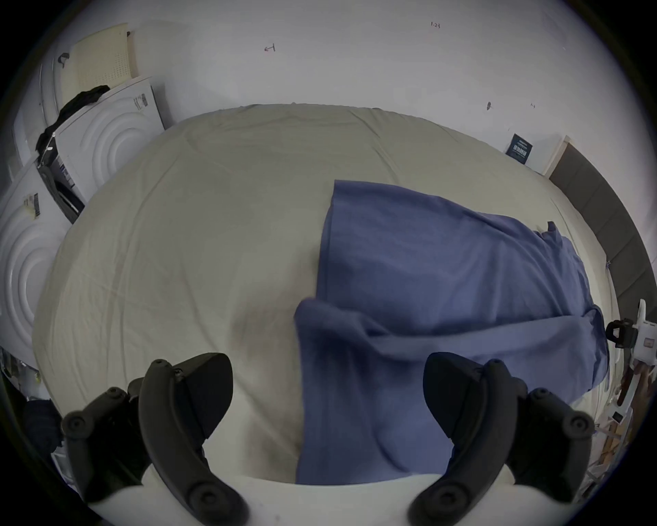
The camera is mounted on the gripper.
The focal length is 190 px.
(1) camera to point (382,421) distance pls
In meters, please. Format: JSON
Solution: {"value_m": 0.107}
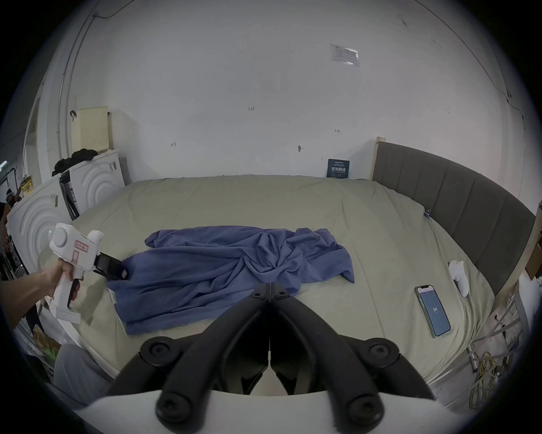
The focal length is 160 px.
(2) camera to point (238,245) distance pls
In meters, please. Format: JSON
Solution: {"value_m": 0.378}
